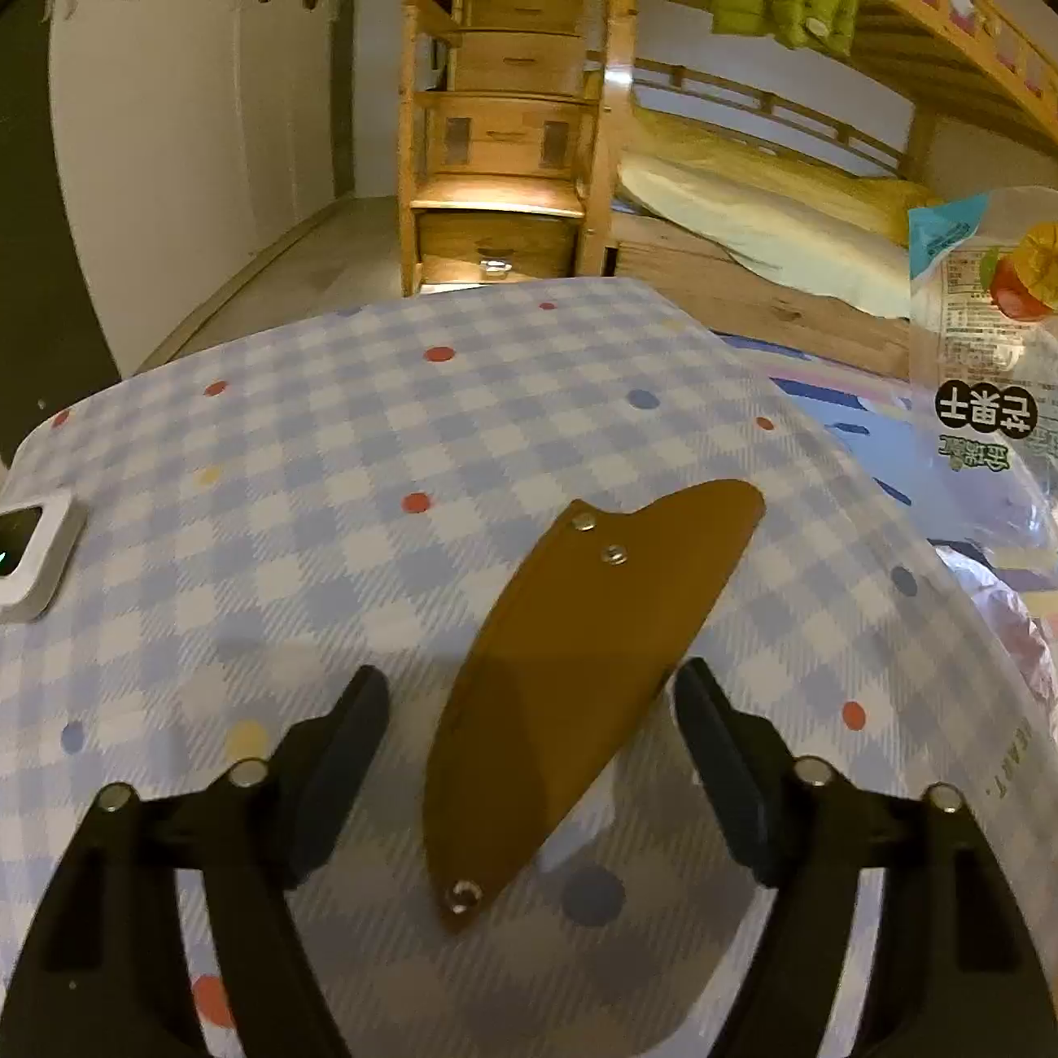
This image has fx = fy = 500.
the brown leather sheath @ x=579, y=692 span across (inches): 1.9
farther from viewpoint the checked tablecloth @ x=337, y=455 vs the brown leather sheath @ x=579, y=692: checked tablecloth
